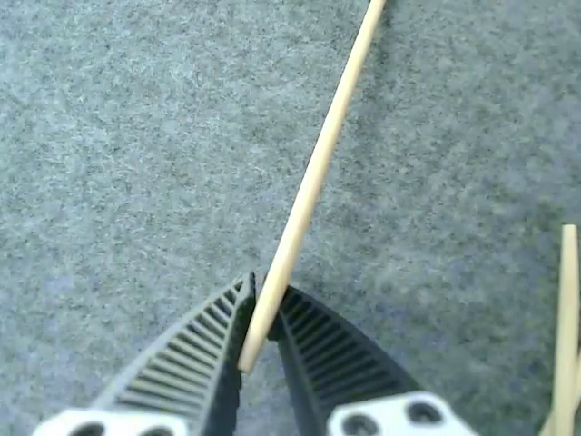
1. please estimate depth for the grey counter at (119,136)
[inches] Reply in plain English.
Approximately 6.6 inches.
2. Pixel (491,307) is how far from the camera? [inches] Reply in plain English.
The depth is 5.7 inches.
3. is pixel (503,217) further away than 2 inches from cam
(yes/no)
Yes
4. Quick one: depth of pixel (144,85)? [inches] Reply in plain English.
6.8 inches from the camera.
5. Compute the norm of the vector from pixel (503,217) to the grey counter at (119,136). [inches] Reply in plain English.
I get 6.0 inches.
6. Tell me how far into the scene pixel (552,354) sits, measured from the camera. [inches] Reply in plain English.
About 5.5 inches.
